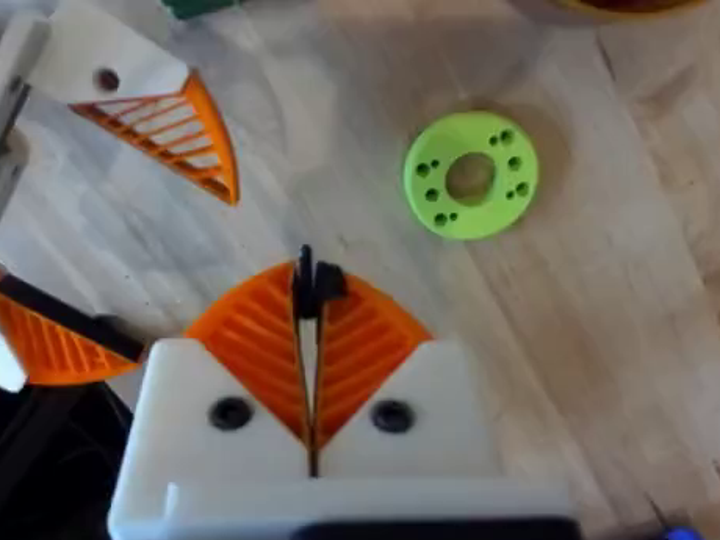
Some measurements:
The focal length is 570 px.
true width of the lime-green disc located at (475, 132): 4 inches
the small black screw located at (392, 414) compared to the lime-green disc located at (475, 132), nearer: the small black screw
